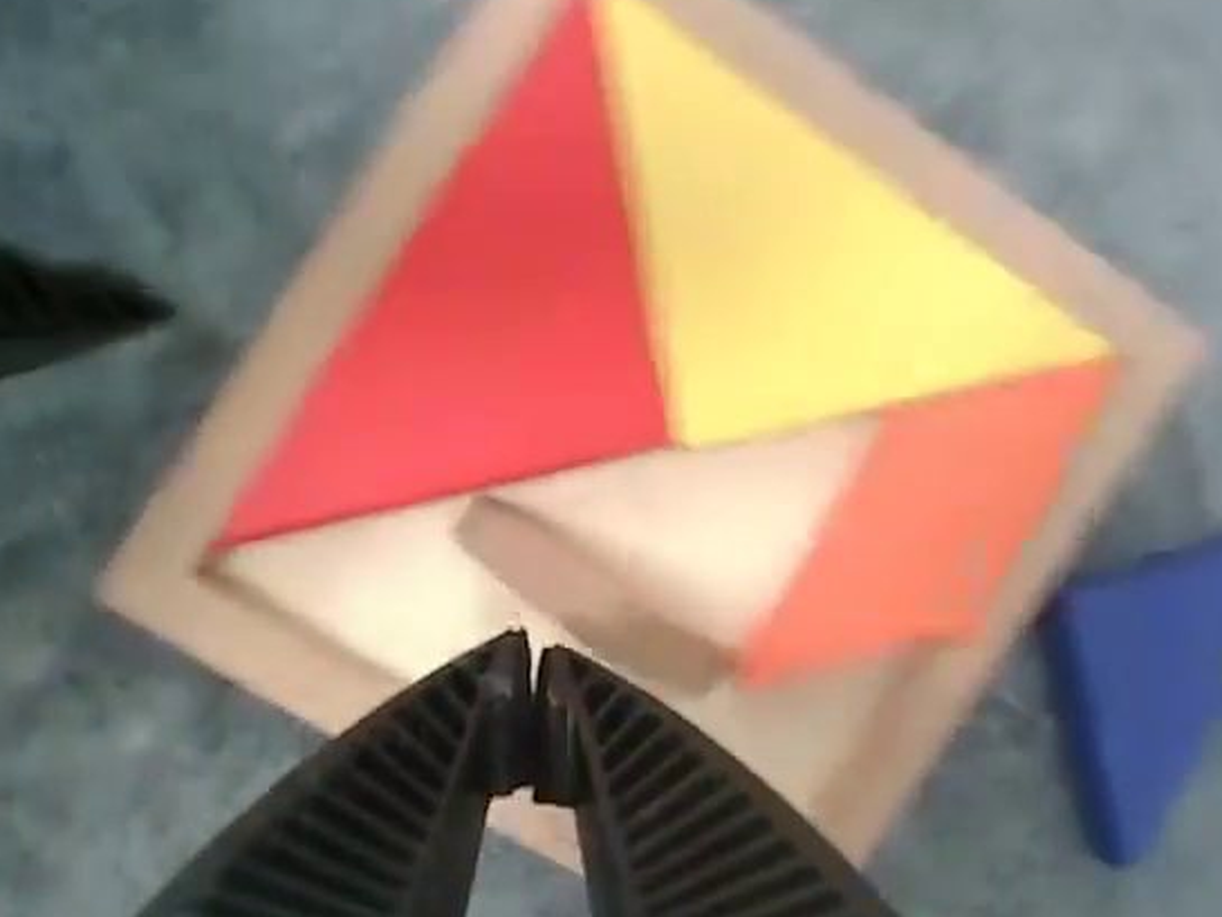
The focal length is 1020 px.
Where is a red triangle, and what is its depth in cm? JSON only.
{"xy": [494, 364], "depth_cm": 14.9}
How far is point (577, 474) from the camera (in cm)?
15.5
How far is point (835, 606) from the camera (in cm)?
15.6
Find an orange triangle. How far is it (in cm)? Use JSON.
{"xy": [958, 483], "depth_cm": 15.7}
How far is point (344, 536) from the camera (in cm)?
15.3
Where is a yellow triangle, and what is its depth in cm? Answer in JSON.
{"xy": [812, 297], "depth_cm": 15.2}
